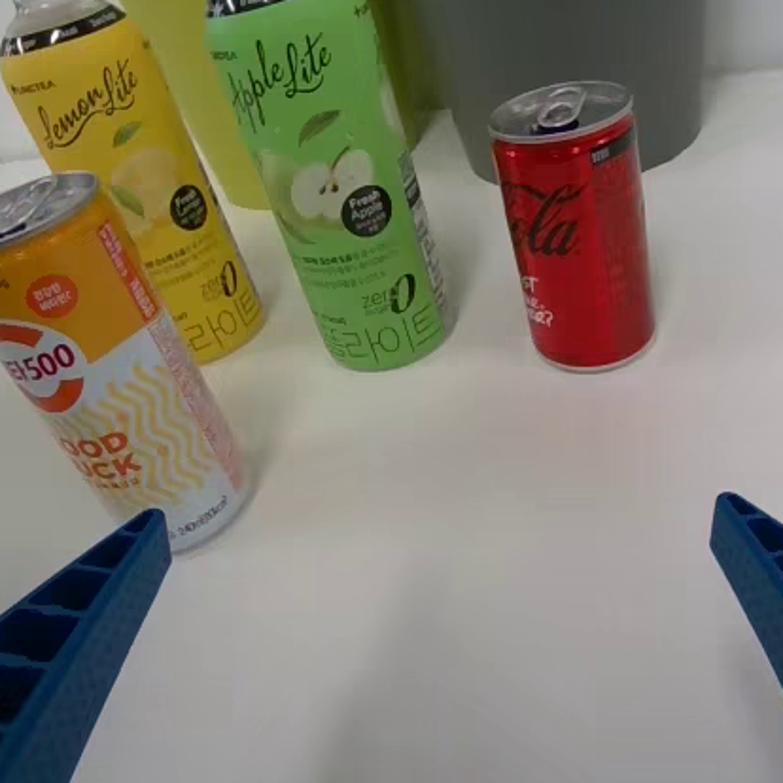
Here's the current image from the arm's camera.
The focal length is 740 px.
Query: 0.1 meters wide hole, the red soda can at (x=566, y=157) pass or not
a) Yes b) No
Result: a)
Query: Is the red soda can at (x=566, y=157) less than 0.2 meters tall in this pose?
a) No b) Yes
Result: b)
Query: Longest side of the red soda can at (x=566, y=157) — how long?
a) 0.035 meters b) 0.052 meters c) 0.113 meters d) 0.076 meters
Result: c)
